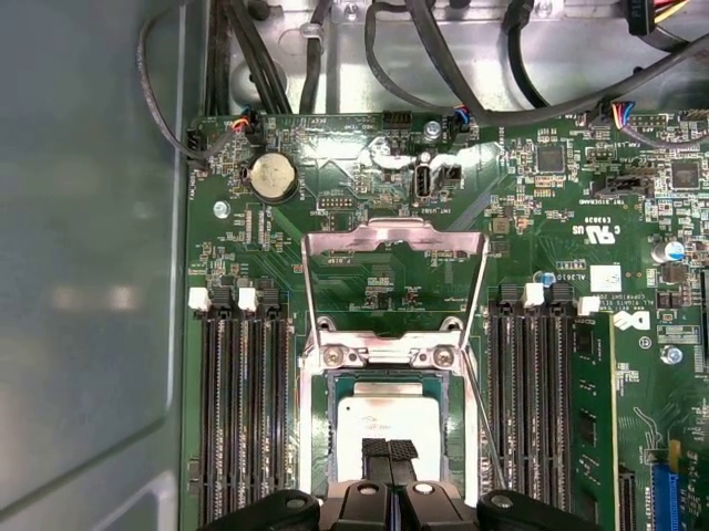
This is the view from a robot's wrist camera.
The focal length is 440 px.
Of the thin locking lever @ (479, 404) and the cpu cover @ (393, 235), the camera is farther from the thin locking lever.
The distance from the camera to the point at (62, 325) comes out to twelve centimetres.
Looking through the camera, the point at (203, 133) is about twenty centimetres away.
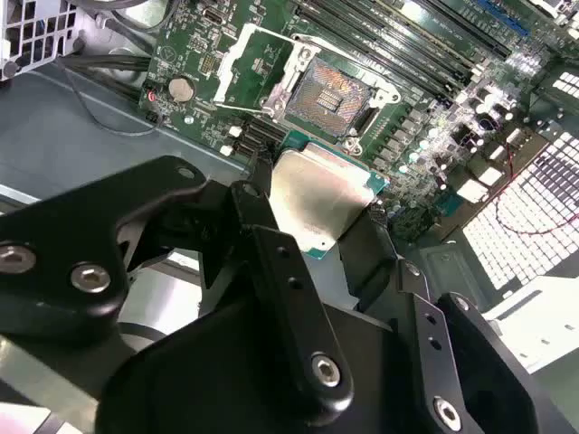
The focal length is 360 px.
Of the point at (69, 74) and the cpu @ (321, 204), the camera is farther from the point at (69, 74).
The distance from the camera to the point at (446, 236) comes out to thirty-four centimetres.
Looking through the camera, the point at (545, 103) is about twenty-nine centimetres away.
